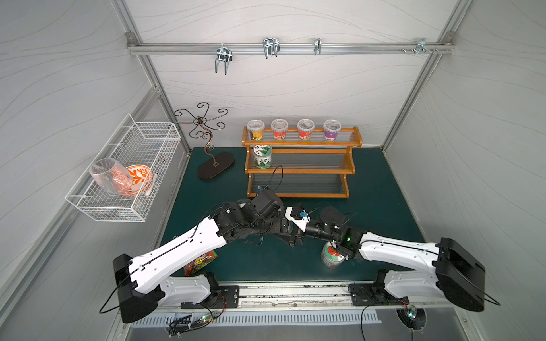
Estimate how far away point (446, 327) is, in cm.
70.7
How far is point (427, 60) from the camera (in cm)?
88.8
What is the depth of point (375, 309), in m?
0.732
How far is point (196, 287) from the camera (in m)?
0.590
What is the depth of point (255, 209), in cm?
51.4
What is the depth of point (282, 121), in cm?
86.1
